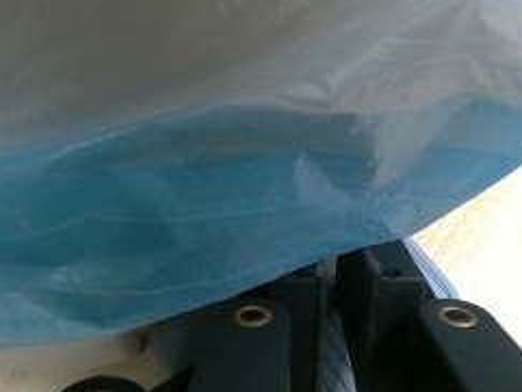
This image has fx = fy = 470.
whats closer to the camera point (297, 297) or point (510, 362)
point (510, 362)
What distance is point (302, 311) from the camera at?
roughly 0.078 m
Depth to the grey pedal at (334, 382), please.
roughly 0.086 m
